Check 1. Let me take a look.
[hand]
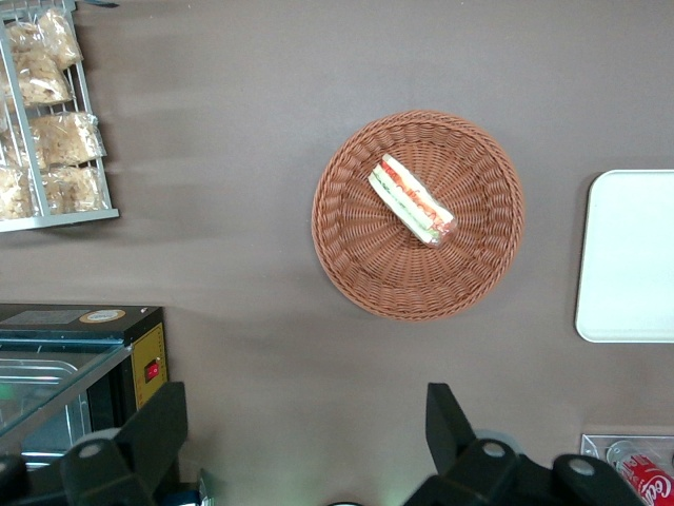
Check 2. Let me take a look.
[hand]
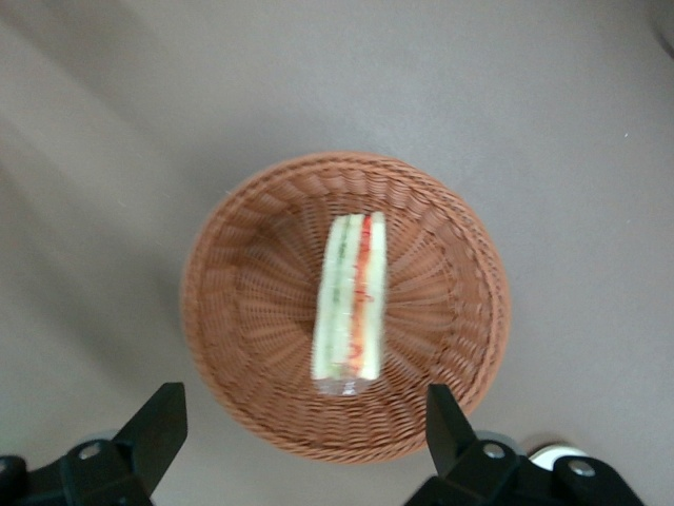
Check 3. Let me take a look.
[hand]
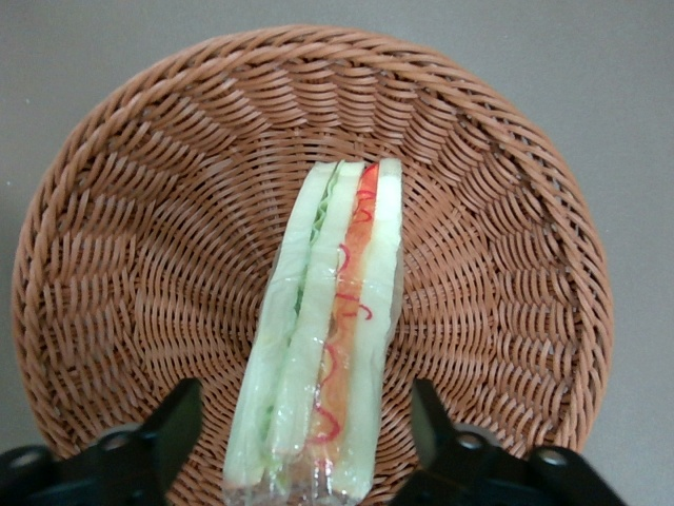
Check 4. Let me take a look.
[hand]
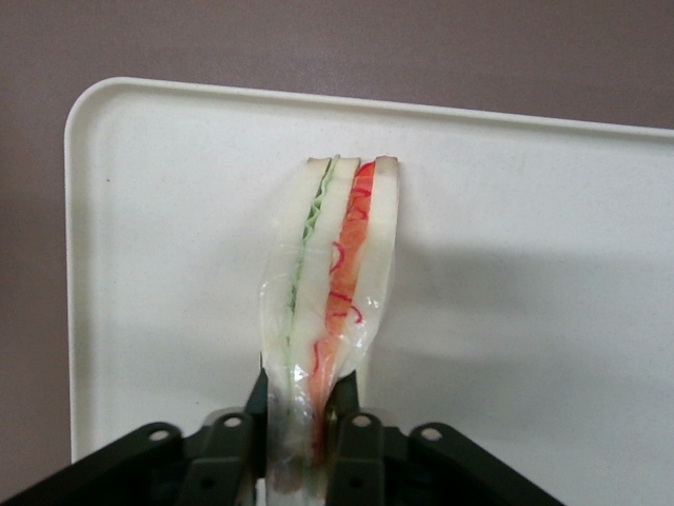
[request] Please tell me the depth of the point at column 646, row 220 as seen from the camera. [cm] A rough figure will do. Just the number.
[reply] 20
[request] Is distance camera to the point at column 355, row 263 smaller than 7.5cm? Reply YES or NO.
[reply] NO
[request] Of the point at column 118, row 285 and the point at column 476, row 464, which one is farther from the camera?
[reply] point at column 118, row 285
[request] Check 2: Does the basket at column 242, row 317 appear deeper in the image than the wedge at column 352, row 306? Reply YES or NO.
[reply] YES
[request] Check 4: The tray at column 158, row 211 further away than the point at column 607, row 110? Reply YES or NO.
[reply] YES
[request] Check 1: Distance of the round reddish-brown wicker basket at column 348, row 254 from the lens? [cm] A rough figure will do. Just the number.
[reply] 62
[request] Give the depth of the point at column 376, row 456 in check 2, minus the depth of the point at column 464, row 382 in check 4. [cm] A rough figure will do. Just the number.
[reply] 17
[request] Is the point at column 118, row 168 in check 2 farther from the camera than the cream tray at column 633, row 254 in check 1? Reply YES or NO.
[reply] NO
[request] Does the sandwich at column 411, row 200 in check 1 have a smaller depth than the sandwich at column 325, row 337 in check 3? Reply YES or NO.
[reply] NO
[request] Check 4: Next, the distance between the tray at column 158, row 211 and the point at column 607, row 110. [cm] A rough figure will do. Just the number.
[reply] 23
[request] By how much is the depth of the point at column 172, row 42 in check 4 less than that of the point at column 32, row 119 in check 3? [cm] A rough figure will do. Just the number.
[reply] 3
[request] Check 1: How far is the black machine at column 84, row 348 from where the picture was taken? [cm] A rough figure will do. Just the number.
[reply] 56
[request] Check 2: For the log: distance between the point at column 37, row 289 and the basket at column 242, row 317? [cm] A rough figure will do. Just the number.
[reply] 23
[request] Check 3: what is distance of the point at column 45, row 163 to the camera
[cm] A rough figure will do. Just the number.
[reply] 24
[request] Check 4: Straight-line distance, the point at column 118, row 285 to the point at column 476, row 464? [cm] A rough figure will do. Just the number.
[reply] 21
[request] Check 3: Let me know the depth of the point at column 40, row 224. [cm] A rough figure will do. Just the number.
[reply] 20
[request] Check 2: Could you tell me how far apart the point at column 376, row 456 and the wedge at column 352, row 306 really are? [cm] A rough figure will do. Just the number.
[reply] 17
